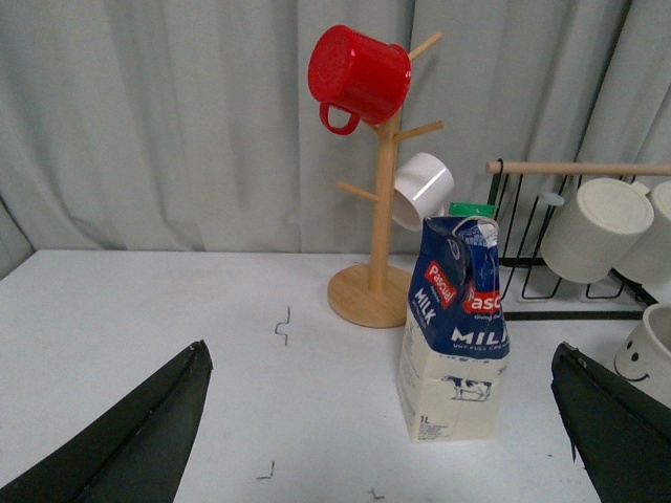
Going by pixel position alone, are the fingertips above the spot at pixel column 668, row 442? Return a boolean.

True.

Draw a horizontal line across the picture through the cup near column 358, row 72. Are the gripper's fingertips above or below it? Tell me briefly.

In the picture, the gripper's fingertips are below the cup near column 358, row 72.

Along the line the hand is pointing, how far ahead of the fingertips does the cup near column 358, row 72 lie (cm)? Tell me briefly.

29.3 cm in the pointing direction.

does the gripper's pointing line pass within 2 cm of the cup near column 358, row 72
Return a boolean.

False

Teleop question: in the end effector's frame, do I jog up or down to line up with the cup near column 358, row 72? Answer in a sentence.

Go up.

